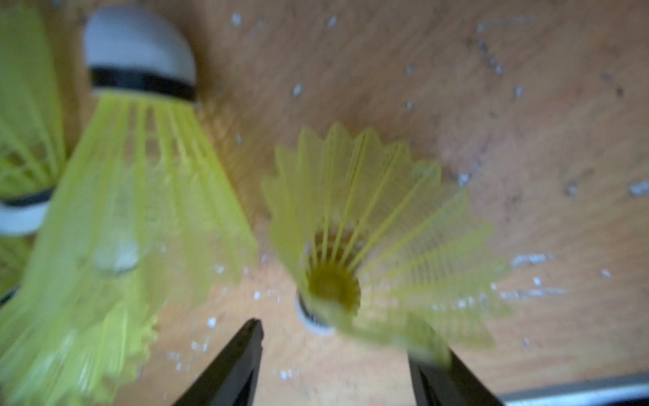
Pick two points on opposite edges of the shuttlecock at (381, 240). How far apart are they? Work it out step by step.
Physical span ≈ 10.0 cm
Edges: (264, 196), (490, 282)
Apparent span = √((490 - 264)² + (282 - 196)²) = 242 px
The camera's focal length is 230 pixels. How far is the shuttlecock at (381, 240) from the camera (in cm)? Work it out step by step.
Depth = focal length × physical span / apparent span = 230 × 10.0 / 242 = 9.5 cm
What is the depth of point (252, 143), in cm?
8.9
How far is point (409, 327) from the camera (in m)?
0.089
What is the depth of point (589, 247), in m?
0.083
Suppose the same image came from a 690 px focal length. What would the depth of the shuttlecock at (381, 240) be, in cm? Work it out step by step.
Depth = focal length × physical span / apparent span = 690 × 10.0 / 242 = 28.5 cm
